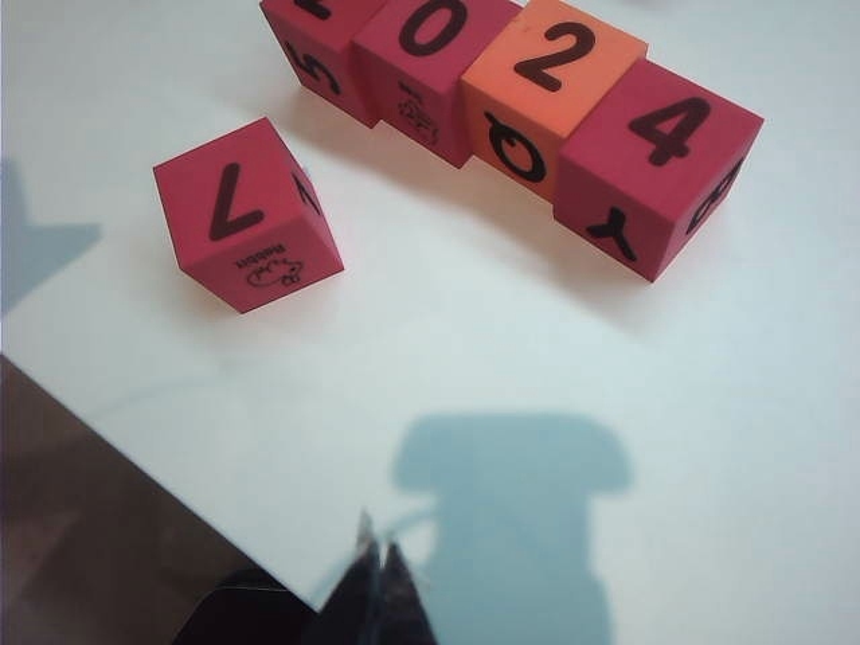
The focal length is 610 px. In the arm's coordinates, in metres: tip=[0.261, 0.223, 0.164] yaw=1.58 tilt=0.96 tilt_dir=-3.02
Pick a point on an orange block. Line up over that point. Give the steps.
Orange block: pixel (551, 66)
Going straight down, the gripper lands at: (476, 570)
Offset right in the picture ≈ 0.036 m
Offset up in the picture ≈ 0.176 m
Picture right, in the arm's axes = (cos(yaw), sin(yaw)) = (cos(1.58), sin(1.58)) = (-0.009, 1.000)
Picture up, in the arm's axes = (-sin(yaw), cos(yaw)) = (-1.000, -0.009)
Move = offset right × picture right + offset up × picture up = 0.036 × (-0.009, 1.000) + 0.176 × (-1.000, -0.009) = (-0.176, 0.034) m
Goal = tip + move = (0.261, 0.223) + (-0.176, 0.034) = (0.085, 0.257) m
Length of the move = √((-0.176)² + 0.034²) = 0.179 m
Lined up before moving (within 0.02 m)? 0.179 ≥ 0.02, so no
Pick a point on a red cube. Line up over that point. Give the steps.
Red cube: pixel (417, 46)
Going straight down, the gripper lands at: (476, 570)
Offset right in the picture ≈ -0.017 m
Offset up in the picture ≈ 0.193 m
Picture right, in the arm's axes = (cos(yaw), sin(yaw)) = (cos(1.58), sin(1.58)) = (-0.009, 1.000)
Picture up, in the arm's axes = (-sin(yaw), cos(yaw)) = (-1.000, -0.009)
Move = offset right × picture right + offset up × picture up = -0.017 × (-0.009, 1.000) + 0.193 × (-1.000, -0.009) = (-0.193, -0.019) m
Goal = tip + move = (0.261, 0.223) + (-0.193, -0.019) = (0.068, 0.204) m
Length of the move = √((-0.193)² + (-0.019)²) = 0.194 m
Lined up before moving (within 0.02 m)? 0.194 ≥ 0.02, so no
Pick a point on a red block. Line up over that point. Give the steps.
Red block: pixel (246, 222)
Going straight down, the gripper lands at: (476, 570)
Offset right in the picture ≈ -0.080 m
Offset up in the picture ≈ 0.119 m
Picture right, in the arm's axes = (cos(yaw), sin(yaw)) = (cos(1.58), sin(1.58)) = (-0.009, 1.000)
Picture up, in the arm's axes = (-sin(yaw), cos(yaw)) = (-1.000, -0.009)
Move = offset right × picture right + offset up × picture up = -0.080 × (-0.009, 1.000) + 0.119 × (-1.000, -0.009) = (-0.118, -0.081) m
Goal = tip + move = (0.261, 0.223) + (-0.118, -0.081) = (0.143, 0.142) m
Length of the move = √((-0.118)² + (-0.081)²) = 0.143 m
Lined up before moving (within 0.02 m)? 0.143 ≥ 0.02, so no
